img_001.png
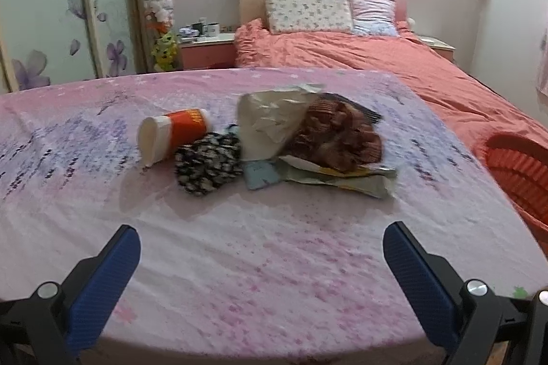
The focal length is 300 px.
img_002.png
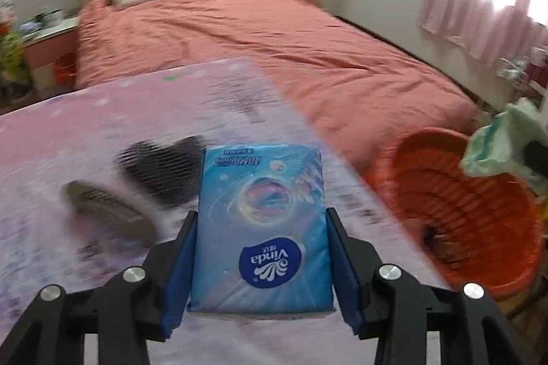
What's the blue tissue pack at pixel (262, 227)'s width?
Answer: 4.8 centimeters
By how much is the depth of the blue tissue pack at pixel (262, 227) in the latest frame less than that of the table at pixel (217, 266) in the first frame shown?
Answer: 12.3 centimeters
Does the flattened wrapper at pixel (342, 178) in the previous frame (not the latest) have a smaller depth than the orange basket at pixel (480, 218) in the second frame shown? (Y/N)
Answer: Y
